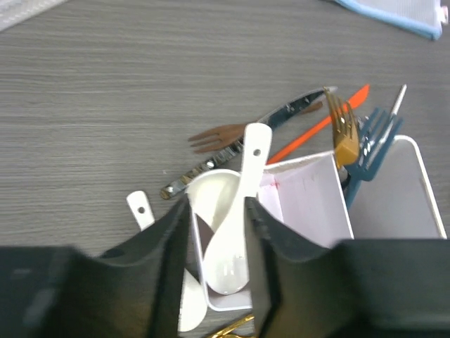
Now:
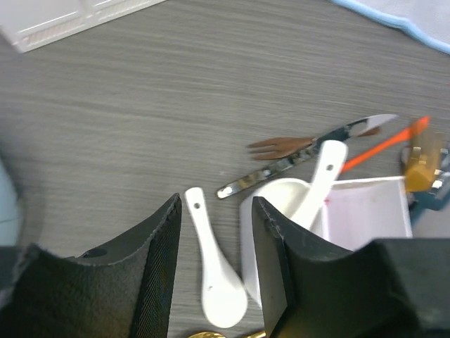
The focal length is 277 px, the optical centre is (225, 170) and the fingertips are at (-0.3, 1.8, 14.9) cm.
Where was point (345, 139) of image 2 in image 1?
[288, 119]
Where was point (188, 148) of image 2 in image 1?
[124, 151]
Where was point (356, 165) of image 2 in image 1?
[302, 144]
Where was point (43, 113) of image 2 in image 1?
out of view
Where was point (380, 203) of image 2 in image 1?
[319, 180]
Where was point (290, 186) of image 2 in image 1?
[222, 177]
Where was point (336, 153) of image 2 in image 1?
[261, 136]
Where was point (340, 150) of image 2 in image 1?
[265, 133]
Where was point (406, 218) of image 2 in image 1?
[341, 193]
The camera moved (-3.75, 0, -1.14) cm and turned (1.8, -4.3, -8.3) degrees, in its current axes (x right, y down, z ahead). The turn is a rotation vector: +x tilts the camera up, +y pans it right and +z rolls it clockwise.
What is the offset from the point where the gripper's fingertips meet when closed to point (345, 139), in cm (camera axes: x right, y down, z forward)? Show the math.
Same point in image 1: (288, 119)
Lens distortion: small
Corrected for the turn = (288, 119) rotated by (-1.8, 4.3, 8.3) degrees = (316, 138)
Parallax in x = 316 - 345 = -29 px
Pixels from centre = 316 - 225 = 91 px
Depth = (focal length · move right - pixels from centre · move ahead) / parallax = (277 · (-3.75) - 91 · (-1.14)) / (-29) = (-1038.75 - (-103.74)) / (-29) = -935.01 / (-29) = 32.2 cm
Right of the camera = (x - centre x) · depth / focal length = (345 - 225) · 32.2 / 277 = 13.9 cm
Down from the camera = (y - centre y) · depth / focal length = (139 - 170) · 32.2 / 277 = -3.6 cm
From the fingertips = (right, down, depth) - fingertips = (13.9, -3.6, 32.2) - (-0.3, 1.8, 14.9) = (14.2, -5.4, 17.3) cm
Would the fingertips close on that exact spot? no
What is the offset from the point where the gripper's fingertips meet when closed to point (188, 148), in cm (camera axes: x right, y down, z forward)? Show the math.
Same point in image 1: (124, 151)
Lens distortion: small
Corrected for the turn = (124, 151) rotated by (-1.8, 4.3, 8.3) degrees = (150, 148)
Parallax in x = 150 - 188 = -38 px
Pixels from centre = 150 - 225 = -75 px
Depth = (focal length · move right - pixels from centre · move ahead) / parallax = (277 · (-3.75) - (-75) · (-1.14)) / (-38) = (-1038.75 - 85.5) / (-38) = -1124.25 / (-38) = 29.6 cm
Right of the camera = (x - centre x) · depth / focal length = (188 - 225) · 29.6 / 277 = -4.0 cm
Down from the camera = (y - centre y) · depth / focal length = (148 - 170) · 29.6 / 277 = -2.4 cm
From the fingertips = (right, down, depth) - fingertips = (-4.0, -2.4, 29.6) - (-0.3, 1.8, 14.9) = (-3.7, -4.2, 14.7) cm
Would the fingertips close on that exact spot? no
